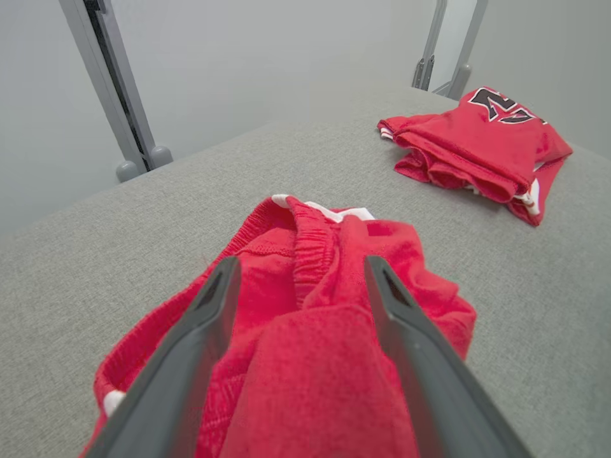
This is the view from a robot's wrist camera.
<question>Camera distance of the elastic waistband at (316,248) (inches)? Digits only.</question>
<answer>5.7</answer>
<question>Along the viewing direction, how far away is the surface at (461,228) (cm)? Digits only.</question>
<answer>27.4</answer>
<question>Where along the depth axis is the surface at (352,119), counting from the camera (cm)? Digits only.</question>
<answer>43.5</answer>
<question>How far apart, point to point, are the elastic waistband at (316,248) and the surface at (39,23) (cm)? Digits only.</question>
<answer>51.5</answer>
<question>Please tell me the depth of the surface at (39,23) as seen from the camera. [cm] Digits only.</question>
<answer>39.1</answer>
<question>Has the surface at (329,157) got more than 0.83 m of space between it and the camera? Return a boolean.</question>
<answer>False</answer>
